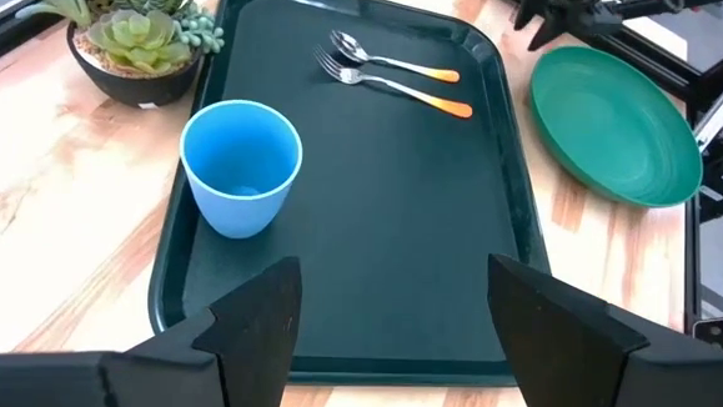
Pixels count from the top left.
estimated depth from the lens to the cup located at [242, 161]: 336 millimetres.
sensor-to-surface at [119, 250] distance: 315 millimetres.
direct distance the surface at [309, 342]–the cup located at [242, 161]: 158 millimetres.
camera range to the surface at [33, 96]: 351 millimetres.
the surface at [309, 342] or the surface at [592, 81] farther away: The surface at [592, 81].
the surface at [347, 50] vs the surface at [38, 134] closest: The surface at [38, 134].
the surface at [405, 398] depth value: 328 millimetres.
